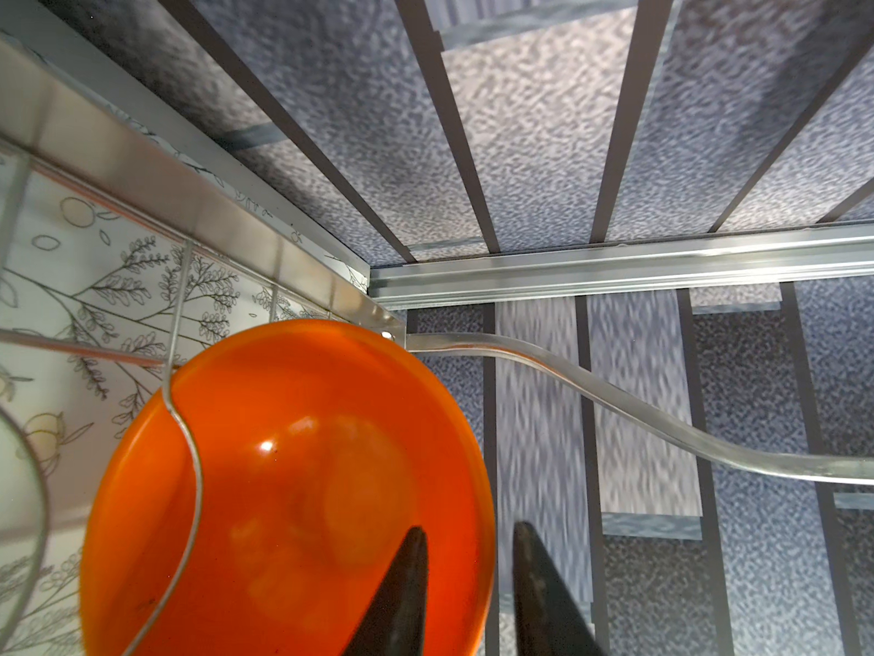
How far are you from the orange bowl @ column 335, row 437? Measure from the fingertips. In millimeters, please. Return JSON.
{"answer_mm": 61}
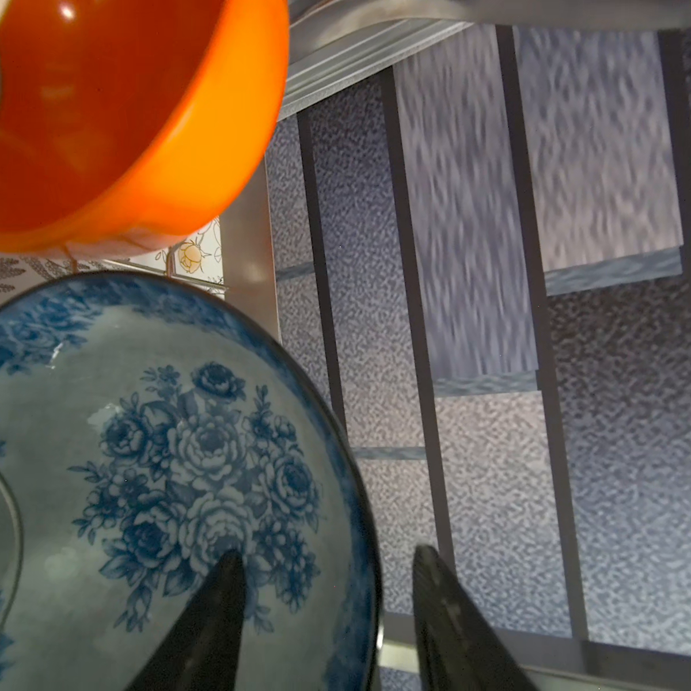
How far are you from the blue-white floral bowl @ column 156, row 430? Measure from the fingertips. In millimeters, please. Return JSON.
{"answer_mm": 68}
